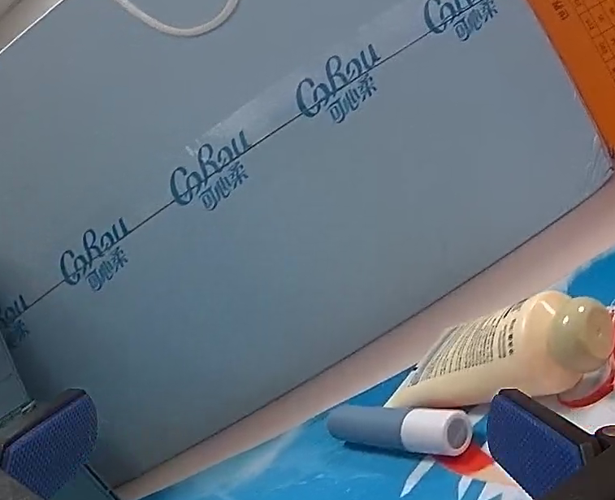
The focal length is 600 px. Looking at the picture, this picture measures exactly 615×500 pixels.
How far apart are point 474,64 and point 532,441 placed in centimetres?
26.1

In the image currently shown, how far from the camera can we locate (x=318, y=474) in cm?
26.5

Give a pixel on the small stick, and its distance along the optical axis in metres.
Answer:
(396, 430), 0.236 metres

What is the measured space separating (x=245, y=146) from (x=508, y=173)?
151 millimetres

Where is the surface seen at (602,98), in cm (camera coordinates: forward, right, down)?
(35.5, 19.3, -9.8)

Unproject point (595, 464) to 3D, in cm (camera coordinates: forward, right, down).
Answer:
(7.8, 4.2, 3.1)

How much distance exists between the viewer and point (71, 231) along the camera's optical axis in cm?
33.8

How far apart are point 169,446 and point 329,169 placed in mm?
206

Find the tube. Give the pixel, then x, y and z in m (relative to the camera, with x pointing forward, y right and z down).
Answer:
(506, 353), at (0.209, 0.072, 0.037)

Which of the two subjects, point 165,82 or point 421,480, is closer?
point 421,480

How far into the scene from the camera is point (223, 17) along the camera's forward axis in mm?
311

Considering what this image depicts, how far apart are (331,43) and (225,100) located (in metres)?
0.065

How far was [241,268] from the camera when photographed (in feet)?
1.134

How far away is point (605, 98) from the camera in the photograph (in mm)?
355

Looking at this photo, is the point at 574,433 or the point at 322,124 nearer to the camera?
the point at 574,433

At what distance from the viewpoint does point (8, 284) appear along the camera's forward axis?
0.344 m

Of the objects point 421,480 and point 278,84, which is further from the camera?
point 278,84

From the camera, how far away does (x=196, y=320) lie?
353 mm

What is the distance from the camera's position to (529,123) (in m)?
0.331
